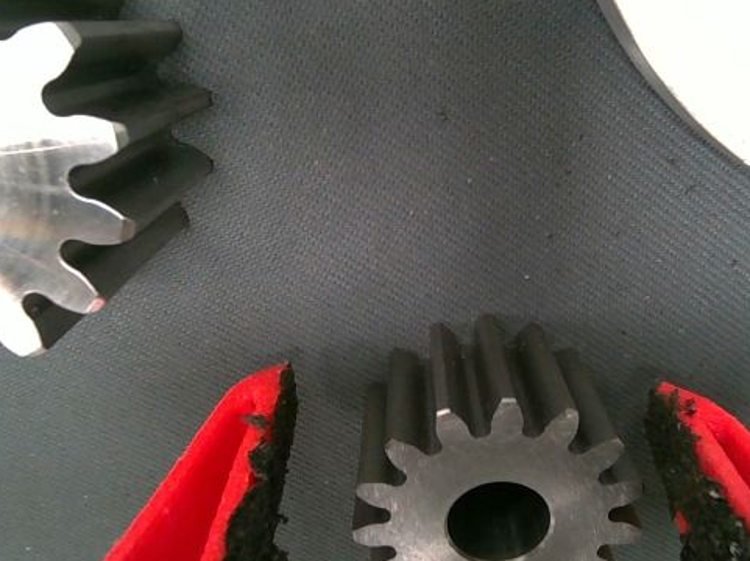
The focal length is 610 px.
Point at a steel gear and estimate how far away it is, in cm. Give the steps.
Position in the image: (552, 486)
Edges: (360, 468), (632, 468)
Size in pixels = 632 - 360 = 272 px
True size ~ 3.7 cm
Depth = focal length * true size / size in pixels = 610 * 3.7 / 272 = 8.3 cm
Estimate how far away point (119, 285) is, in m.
0.07
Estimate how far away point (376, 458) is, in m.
0.09
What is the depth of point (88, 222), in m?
0.07
